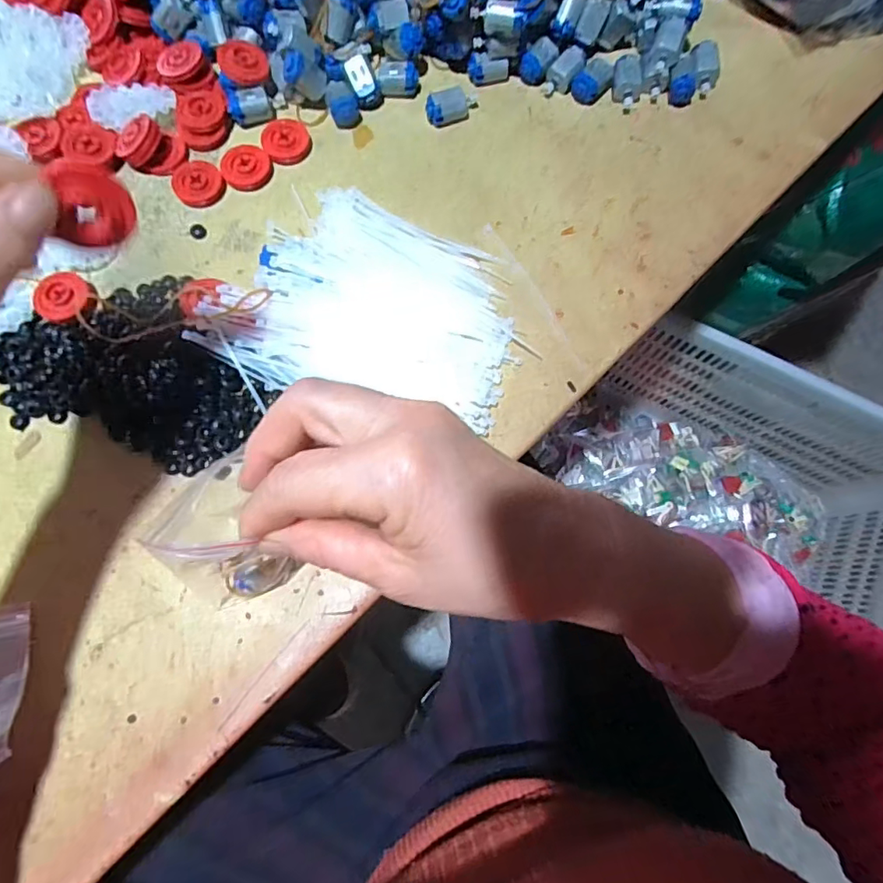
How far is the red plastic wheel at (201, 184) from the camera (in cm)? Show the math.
Endpoints: (170, 184), (226, 184)
Physical size ≈ 3.7 cm
Size in pixels = 226 - 170 = 56 px
Focal length ≈ 540 px
Depth = focal length · physical size / size in pixels = 540 · 3.7 / 56 = 35.7 cm
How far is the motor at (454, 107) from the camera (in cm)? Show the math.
Endpoints: (425, 114), (476, 100)
Physical size ≈ 3.6 cm
Size in pixels = √((476 - 425)² + (114 - 100)²) = 53 px
Depth = focal length · physical size / size in pixels = 540 · 3.6 / 53 = 36.7 cm
